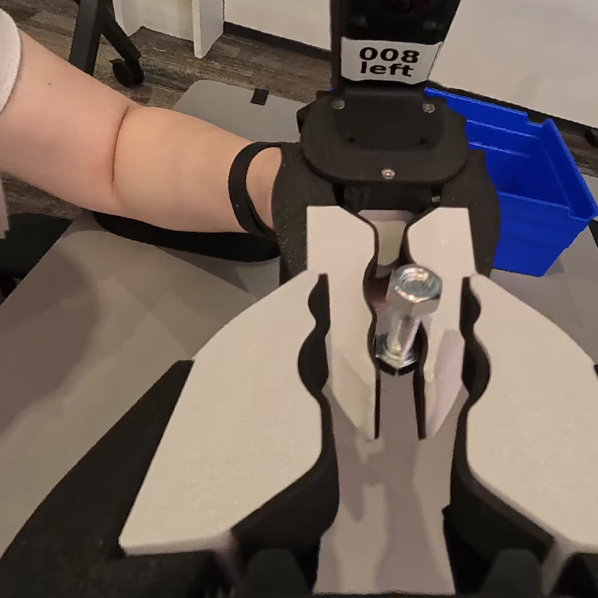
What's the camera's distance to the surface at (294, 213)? Looking through the camera, the surface at (294, 213) is about 18.8 centimeters away.
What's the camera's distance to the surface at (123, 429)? Looking through the camera, the surface at (123, 429) is about 8.4 centimeters away.
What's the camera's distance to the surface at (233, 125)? Looking through the camera, the surface at (233, 125) is about 63.5 centimeters away.
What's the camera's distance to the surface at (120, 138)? Looking through the camera, the surface at (120, 138) is about 40.5 centimeters away.
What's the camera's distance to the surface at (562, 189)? Looking through the camera, the surface at (562, 189) is about 48.3 centimeters away.
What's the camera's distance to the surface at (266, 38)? Looking through the camera, the surface at (266, 38) is about 276.0 centimeters away.
